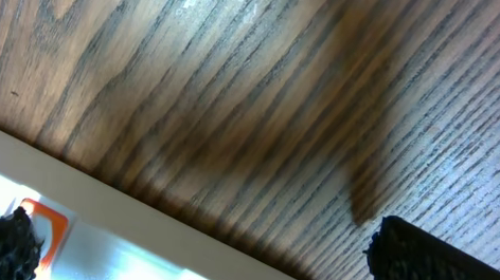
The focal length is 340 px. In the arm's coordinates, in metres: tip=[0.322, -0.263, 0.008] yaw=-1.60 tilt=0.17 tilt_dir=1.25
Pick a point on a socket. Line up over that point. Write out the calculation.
Socket: pixel (120, 234)
Going straight down, the gripper lands at: (220, 194)
Error right in the image: about -0.027 m
Error up in the image: about -0.005 m
Image right, in the arm's axes = (cos(yaw), sin(yaw)) = (cos(-1.60), sin(-1.60)) = (-0.029, -1.000)
Image up, in the arm's axes = (-sin(yaw), cos(yaw)) = (1.000, -0.029)
Move = error right * image right + error up * image up = -0.027 * (-0.029, -1.000) + (-0.005) * (1.000, -0.029) = (-0.004, 0.027) m
Target = tip + move = (0.322, -0.263) + (-0.004, 0.027) = (0.318, -0.236) m
Distance to move = sqrt((-0.004)^2 + 0.027^2) = 0.027 m
Lined up before moving (within 0.02 m)? 0.027 >= 0.02, so no
